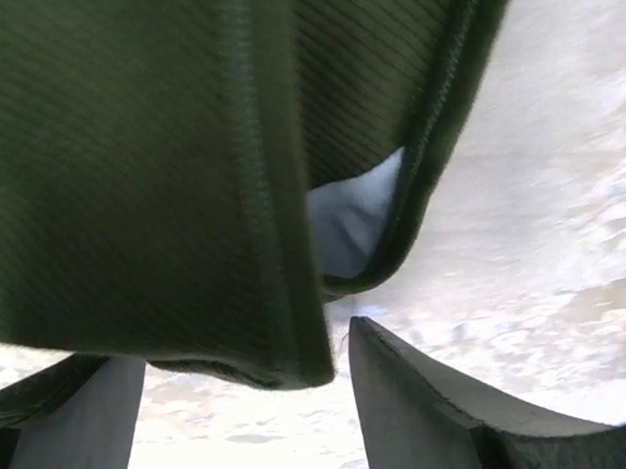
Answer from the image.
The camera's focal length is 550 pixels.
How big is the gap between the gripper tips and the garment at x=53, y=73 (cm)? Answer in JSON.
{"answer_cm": 9}

